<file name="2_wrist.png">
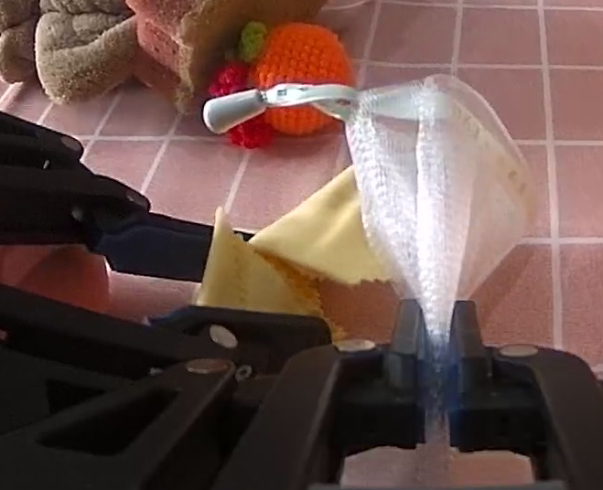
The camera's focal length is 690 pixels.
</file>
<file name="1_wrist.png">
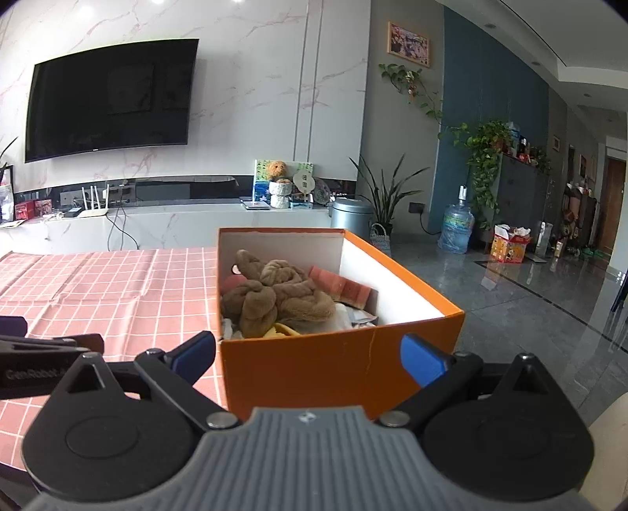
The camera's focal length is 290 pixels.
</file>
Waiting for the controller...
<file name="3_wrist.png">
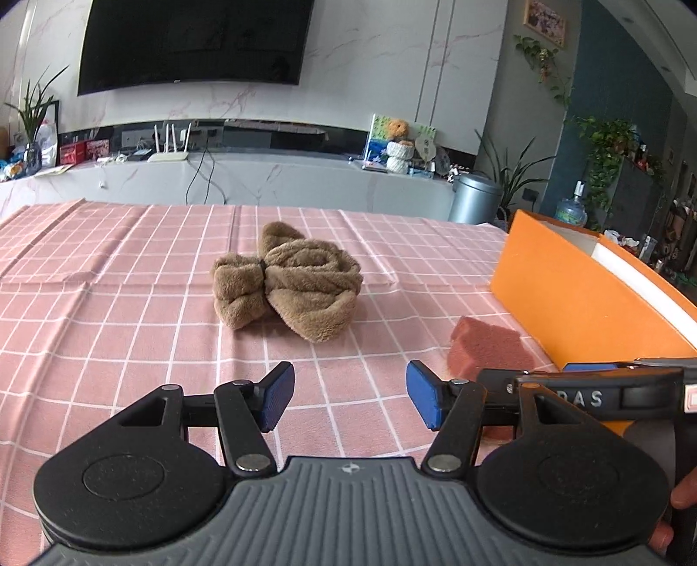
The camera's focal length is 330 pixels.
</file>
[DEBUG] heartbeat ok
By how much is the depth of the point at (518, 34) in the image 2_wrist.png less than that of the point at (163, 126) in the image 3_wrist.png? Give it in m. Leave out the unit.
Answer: 1.025
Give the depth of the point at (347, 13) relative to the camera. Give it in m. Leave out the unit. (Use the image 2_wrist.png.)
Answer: 0.311
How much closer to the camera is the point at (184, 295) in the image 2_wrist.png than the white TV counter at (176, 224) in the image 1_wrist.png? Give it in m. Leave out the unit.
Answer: 1.288
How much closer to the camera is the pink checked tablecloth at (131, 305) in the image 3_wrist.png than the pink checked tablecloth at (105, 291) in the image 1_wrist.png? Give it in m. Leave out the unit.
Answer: 0.170
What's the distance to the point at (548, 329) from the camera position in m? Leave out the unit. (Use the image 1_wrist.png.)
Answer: 1.194
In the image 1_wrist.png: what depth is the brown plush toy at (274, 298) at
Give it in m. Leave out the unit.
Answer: 0.312
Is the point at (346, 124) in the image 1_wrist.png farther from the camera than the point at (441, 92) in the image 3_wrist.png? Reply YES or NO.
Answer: YES
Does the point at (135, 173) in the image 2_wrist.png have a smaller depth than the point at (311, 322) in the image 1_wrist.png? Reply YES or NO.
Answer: YES
